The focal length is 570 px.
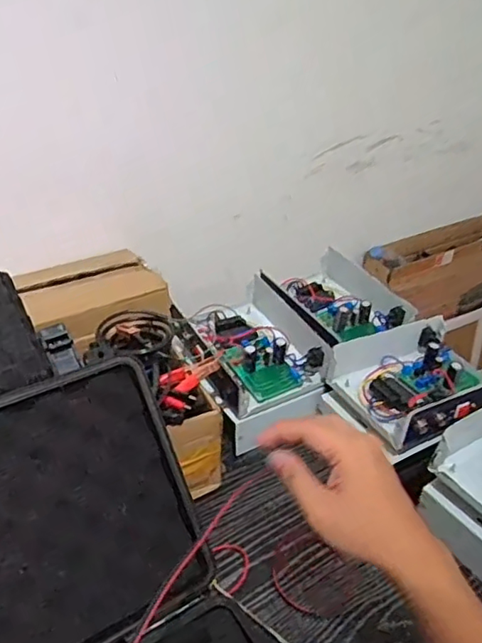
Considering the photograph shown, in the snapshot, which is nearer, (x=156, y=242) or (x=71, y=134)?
(x=71, y=134)

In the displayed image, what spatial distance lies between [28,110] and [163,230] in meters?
0.376

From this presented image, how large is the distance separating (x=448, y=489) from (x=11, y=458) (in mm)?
446

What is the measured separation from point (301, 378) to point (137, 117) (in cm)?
82.0

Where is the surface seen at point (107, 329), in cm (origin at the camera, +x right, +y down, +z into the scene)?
(-17.1, 1.1, 73.2)

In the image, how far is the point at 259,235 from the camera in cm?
142.3

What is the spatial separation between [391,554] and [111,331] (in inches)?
18.17

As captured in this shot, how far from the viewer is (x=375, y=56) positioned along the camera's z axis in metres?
1.601

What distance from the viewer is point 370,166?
166.0 centimetres

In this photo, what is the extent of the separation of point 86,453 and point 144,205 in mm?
979

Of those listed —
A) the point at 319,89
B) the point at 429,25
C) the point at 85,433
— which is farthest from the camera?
the point at 319,89

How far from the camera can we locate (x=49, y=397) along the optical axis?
46.1 centimetres

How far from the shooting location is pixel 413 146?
5.440ft

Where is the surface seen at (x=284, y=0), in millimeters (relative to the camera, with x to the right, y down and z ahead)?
(118, -874, 1615)

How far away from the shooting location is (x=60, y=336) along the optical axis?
49.1cm

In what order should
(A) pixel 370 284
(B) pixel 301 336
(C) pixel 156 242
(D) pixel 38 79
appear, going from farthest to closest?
(C) pixel 156 242
(D) pixel 38 79
(A) pixel 370 284
(B) pixel 301 336

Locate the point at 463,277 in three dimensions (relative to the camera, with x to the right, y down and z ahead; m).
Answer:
(0.719, -0.142, 1.833)

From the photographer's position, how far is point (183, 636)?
46.0 centimetres

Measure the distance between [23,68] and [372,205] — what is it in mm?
1021

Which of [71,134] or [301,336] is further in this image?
[71,134]

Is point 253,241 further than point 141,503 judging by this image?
Yes

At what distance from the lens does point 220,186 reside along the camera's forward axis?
138.5 centimetres

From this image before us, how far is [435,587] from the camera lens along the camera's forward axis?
0.386 meters
